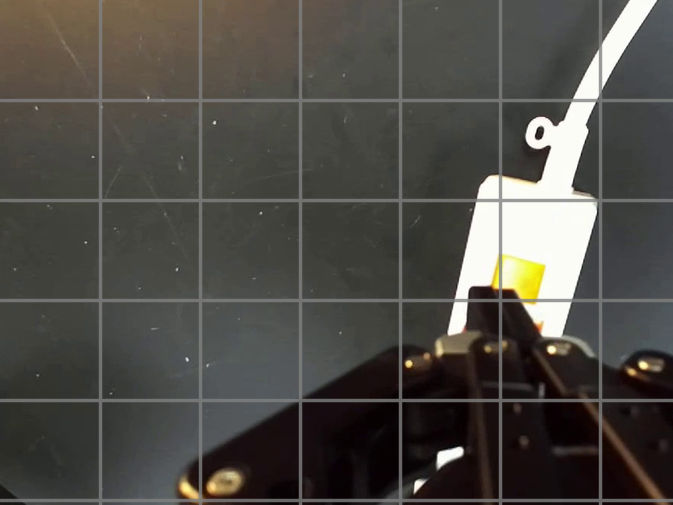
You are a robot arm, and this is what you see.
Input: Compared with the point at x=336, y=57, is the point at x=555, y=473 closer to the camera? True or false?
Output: true
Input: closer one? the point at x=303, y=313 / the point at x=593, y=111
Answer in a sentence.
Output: It looks like the point at x=593, y=111 is nearer.
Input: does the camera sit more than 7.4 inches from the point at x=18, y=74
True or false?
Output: true
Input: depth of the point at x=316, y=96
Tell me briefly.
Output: Roughly 11.9 inches.
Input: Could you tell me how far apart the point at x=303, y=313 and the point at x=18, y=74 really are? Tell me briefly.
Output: ~9.2 inches
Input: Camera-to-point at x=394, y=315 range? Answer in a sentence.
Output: I'd say 12.3 inches.
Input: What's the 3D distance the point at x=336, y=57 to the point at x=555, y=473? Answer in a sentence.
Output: It's about 10.0 inches.
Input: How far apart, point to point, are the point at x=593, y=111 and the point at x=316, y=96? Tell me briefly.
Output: About 5.5 inches, straight-line.
